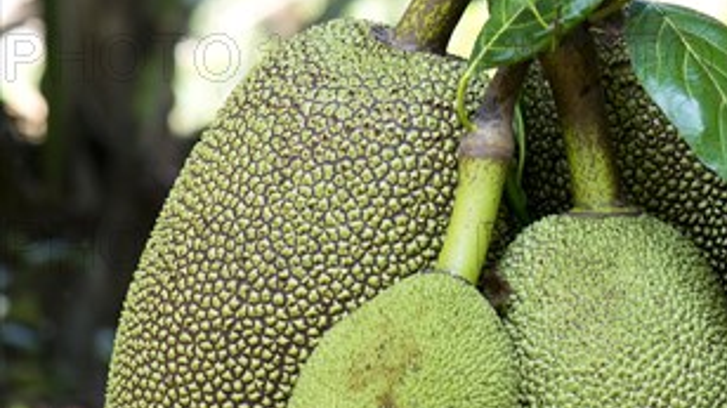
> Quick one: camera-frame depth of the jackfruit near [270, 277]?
159.2 cm or so.
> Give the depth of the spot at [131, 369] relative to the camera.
The camera is 164.4 cm from the spot at [131, 369].
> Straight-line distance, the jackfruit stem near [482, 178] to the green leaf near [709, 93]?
Roughly 14.6 cm.
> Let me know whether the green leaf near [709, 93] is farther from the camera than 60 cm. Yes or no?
yes
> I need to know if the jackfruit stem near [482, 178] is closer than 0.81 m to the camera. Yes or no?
no
